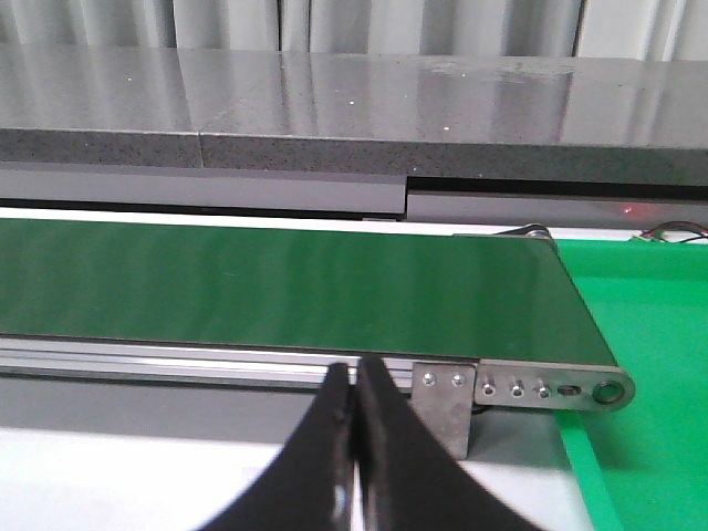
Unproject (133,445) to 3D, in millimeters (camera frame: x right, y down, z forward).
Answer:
(-134, 114, 326)

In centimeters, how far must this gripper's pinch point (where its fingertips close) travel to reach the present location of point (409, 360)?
17.7

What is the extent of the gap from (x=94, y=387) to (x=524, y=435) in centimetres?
28.2

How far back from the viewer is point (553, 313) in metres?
0.325

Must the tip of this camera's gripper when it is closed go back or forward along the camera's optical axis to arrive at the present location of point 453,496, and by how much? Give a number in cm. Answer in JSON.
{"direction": "back", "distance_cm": 5.0}

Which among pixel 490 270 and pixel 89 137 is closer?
pixel 490 270

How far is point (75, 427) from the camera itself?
0.338 metres

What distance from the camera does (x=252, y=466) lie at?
0.314 meters

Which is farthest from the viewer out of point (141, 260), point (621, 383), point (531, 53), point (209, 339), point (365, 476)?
point (531, 53)

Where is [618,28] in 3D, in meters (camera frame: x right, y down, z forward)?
(0.478, -0.414, 1.002)

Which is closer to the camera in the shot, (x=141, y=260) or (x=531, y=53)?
(x=141, y=260)

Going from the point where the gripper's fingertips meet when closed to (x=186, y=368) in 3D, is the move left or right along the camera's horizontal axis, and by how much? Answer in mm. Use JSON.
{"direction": "left", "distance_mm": 98}

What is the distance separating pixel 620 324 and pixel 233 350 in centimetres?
30.0

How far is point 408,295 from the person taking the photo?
1.127 ft

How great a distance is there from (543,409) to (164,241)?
0.945 ft

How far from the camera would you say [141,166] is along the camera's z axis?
59.5 cm

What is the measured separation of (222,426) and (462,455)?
0.483 feet

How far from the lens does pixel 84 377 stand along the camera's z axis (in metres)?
0.326

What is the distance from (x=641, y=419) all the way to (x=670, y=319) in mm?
130

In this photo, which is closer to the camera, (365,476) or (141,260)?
(365,476)

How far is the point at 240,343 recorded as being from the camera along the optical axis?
0.997ft

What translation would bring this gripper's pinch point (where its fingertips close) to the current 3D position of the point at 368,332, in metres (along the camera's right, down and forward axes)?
(0.005, 0.013, 0.194)

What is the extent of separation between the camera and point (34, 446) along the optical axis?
32.4 centimetres

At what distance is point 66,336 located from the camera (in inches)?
12.17

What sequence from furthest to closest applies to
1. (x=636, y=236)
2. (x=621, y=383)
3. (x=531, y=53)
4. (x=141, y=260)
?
(x=531, y=53)
(x=636, y=236)
(x=141, y=260)
(x=621, y=383)

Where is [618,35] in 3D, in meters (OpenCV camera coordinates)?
(0.481, -0.402, 1.009)

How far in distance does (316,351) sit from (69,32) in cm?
111.0
